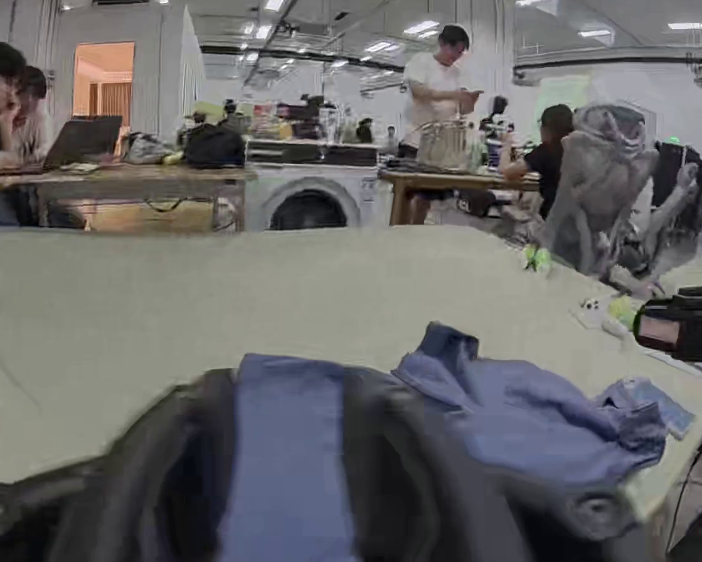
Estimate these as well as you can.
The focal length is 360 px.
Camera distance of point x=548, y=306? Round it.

Approx. 77 centimeters.

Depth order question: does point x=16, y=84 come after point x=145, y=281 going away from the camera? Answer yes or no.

Yes.

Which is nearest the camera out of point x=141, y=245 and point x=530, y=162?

Point x=141, y=245.

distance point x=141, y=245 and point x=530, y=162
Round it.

Approx. 175 centimeters.

